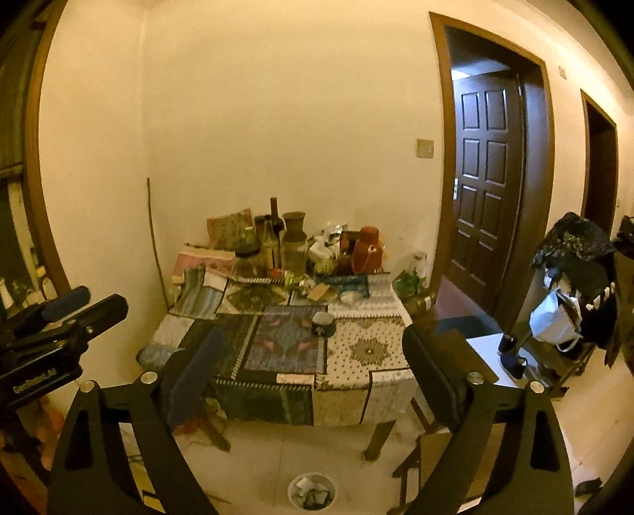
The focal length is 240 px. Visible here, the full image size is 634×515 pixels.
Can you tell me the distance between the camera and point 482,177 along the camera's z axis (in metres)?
1.456

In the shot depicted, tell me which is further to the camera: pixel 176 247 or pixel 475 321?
pixel 475 321

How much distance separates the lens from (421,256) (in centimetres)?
106.3

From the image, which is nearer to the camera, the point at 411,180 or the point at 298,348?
the point at 298,348

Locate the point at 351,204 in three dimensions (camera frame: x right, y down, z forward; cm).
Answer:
(17.9, -25.4, 104.4)

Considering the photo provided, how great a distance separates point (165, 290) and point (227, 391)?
983 mm

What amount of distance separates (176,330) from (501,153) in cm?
208.5

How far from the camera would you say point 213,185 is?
3.330ft

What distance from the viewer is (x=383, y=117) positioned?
2.858 ft

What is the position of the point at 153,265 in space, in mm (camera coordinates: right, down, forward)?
(-852, 19, 1118)

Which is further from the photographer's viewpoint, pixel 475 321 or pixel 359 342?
pixel 475 321

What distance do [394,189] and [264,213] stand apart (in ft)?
1.954

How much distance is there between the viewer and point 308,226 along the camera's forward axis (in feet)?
3.594

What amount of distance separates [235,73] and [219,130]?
284 mm

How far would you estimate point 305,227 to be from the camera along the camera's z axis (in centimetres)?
109.6

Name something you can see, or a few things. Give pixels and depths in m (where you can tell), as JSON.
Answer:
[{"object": "greenish crinkled wrapper", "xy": [295, 282], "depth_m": 0.803}, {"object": "tan scrap", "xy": [319, 292], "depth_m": 0.733}, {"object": "small dark cup", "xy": [324, 323], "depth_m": 0.603}, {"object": "table", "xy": [357, 357], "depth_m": 0.534}, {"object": "bin", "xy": [312, 491]}]

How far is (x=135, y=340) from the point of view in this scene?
0.945m

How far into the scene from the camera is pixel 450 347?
2.678ft
